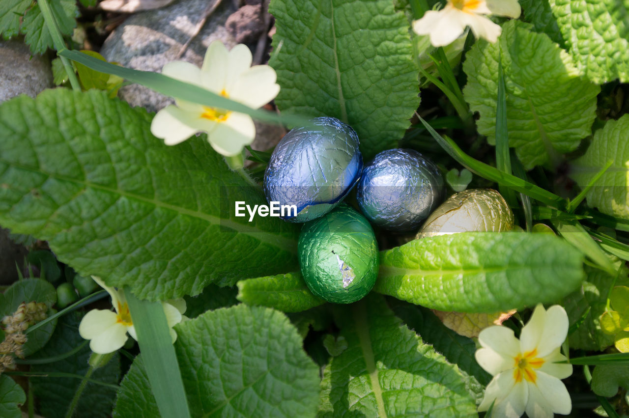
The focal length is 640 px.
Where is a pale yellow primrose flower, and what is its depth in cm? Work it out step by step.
Pixel: (225, 85)
Edges: (165, 141), (268, 66)
Apparent size = sqrt((268 - 165)^2 + (141 - 66)^2) = 127 px
Actual size ≈ 3.5 cm
Distance = focal length * actual size / apparent size = 640 * 3.5 / 127 = 17.6 cm
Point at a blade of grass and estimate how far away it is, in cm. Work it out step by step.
Pixel: (181, 89)
Edges: (58, 53), (309, 125)
Apparent size = sqrt((309 - 58)^2 + (125 - 53)^2) = 261 px
Actual size ≈ 7.2 cm
Distance = focal length * actual size / apparent size = 640 * 7.2 / 261 = 17.7 cm
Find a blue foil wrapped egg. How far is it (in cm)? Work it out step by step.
Pixel: (313, 168)
Edges: (283, 218), (350, 126)
Apparent size = sqrt((350 - 283)^2 + (218 - 126)^2) = 114 px
Actual size ≈ 3.4 cm
Distance = focal length * actual size / apparent size = 640 * 3.4 / 114 = 19.1 cm
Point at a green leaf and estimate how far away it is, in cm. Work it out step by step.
Pixel: (481, 270)
Edges: (379, 274), (581, 268)
Apparent size = sqrt((581 - 379)^2 + (274 - 268)^2) = 202 px
Actual size ≈ 5.4 cm
Distance = focal length * actual size / apparent size = 640 * 5.4 / 202 = 17.1 cm
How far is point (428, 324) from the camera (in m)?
0.230
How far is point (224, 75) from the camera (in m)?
0.180
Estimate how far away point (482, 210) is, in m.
0.195
